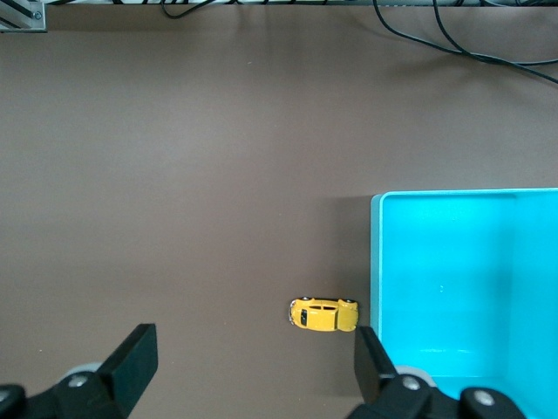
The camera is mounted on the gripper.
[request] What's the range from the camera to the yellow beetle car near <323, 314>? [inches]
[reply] 20.2
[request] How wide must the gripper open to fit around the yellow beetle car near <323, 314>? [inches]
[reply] 1.9
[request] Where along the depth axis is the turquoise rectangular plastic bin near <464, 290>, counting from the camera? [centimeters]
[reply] 53.0
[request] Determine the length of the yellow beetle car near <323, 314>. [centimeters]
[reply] 10.7
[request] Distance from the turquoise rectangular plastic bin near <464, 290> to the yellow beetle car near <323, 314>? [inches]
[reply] 9.0
